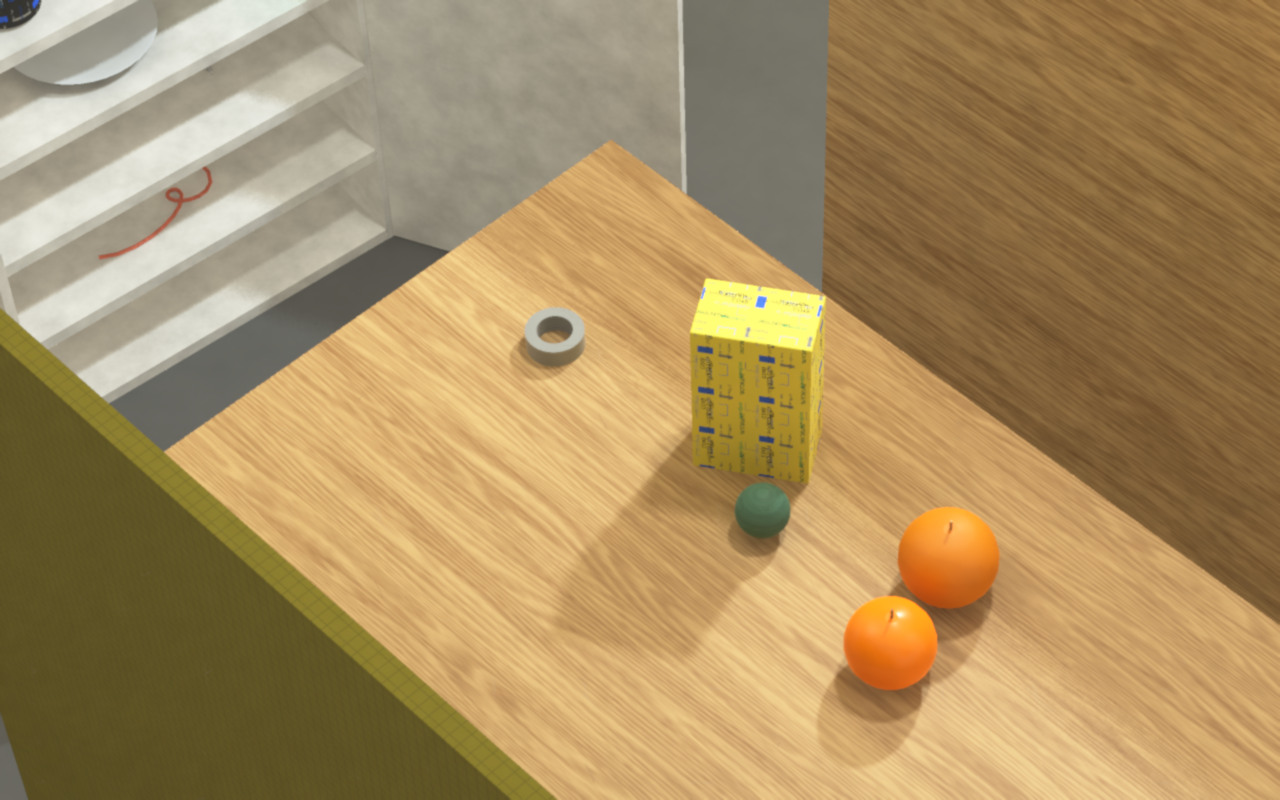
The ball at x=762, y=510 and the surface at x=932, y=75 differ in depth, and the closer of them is the ball at x=762, y=510.
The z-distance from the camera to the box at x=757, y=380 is 2.6m.
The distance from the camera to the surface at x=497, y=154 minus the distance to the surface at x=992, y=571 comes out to 1.4m.
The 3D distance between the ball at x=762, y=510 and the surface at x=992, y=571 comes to 0.2m.
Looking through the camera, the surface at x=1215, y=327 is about 2.9m away.
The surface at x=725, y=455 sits 2.7m from the camera.
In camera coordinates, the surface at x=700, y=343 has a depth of 2.6m.
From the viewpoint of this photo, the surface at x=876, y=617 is 2.5m away.
